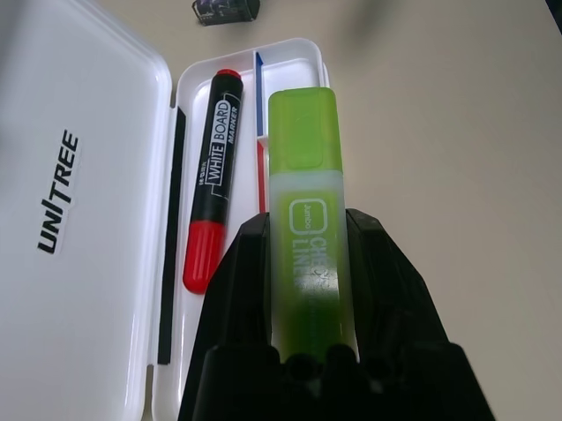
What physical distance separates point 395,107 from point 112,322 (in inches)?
6.59

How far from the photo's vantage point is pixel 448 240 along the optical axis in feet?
0.494

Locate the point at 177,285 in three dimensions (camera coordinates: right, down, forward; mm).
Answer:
(-49, 35, 165)

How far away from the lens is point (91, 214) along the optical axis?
14.8 cm

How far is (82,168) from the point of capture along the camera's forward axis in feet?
0.490

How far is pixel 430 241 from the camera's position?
152mm

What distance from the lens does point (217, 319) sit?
76 millimetres

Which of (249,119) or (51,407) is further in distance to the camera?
(249,119)

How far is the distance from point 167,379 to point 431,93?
0.611 ft

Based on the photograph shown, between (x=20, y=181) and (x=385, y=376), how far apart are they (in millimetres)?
138

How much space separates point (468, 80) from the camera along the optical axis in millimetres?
176

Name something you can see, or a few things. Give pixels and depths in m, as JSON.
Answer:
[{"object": "lime-green highlighter", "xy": [304, 218], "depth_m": 0.106}, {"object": "red whiteboard marker", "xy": [213, 178], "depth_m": 0.172}]

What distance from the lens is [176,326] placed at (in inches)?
6.25

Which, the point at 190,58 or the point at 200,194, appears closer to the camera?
the point at 200,194

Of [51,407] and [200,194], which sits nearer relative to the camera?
[51,407]

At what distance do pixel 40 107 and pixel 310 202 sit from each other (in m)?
0.118

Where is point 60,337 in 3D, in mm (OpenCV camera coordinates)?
(-80, 46, 126)

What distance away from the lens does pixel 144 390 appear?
143 mm
